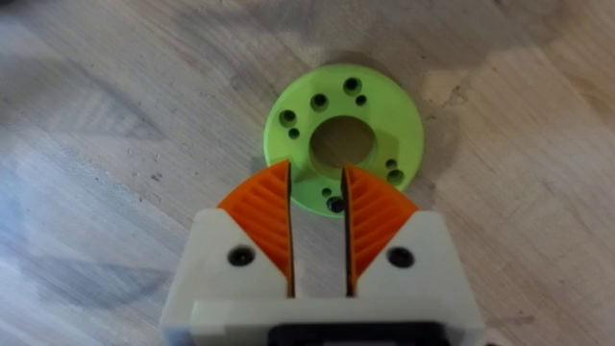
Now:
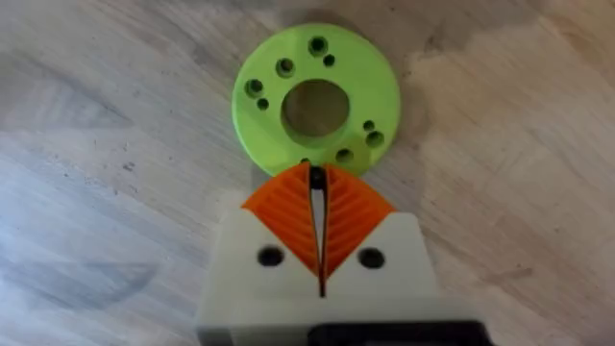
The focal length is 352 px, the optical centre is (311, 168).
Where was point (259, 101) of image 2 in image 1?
[291, 130]
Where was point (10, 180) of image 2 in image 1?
[43, 177]
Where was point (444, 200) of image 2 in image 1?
[454, 240]
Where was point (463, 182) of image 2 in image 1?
[474, 225]
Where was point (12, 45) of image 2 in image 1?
[67, 55]
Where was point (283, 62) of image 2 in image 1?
[318, 97]
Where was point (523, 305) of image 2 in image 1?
out of view
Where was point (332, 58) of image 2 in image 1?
[364, 98]
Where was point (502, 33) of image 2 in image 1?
[525, 89]
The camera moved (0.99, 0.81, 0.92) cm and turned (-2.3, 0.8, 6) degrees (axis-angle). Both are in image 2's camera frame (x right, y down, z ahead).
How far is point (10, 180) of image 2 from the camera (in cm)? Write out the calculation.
Match in image 1: (43, 177)
Lens distortion: small
Corrected for the turn = (43, 177) rotated by (2.3, -0.8, -6) degrees = (37, 191)
Parallax in x = 37 - 10 = 27 px
Pixels from centre = 37 - 311 = -274 px
Depth = (focal length * move right - pixels from centre * move ahead) / parallax = (352 * 0.99 - (-274) * 0.92) / 27 = (348.48 - (-252.08)) / 27 = 600.56 / 27 = 22.2 cm
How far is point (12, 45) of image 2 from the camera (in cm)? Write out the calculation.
Match in image 1: (67, 55)
Lens distortion: small
Corrected for the turn = (67, 55) rotated by (2.3, -0.8, -6) degrees = (45, 65)
Parallax in x = 45 - 12 = 33 px
Pixels from centre = 45 - 311 = -266 px
Depth = (focal length * move right - pixels from centre * move ahead) / parallax = (352 * 0.99 - (-266) * 0.92) / 33 = (348.48 - (-244.72)) / 33 = 593.2 / 33 = 18.0 cm
